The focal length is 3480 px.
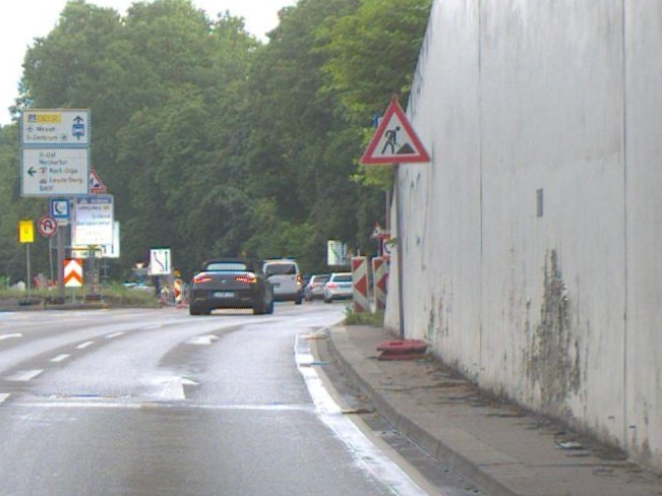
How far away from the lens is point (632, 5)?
22.8m

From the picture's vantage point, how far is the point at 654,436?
21419mm

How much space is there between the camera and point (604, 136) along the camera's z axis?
79.7ft

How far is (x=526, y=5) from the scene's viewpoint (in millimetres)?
30367

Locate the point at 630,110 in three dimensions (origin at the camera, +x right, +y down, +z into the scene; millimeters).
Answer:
(1935, -884, 22643)

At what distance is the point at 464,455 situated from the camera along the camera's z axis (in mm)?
23483

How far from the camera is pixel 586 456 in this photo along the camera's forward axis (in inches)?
840

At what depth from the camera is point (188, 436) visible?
25.4 metres

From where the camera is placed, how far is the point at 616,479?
64.5 ft

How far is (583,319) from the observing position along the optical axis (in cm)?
2538
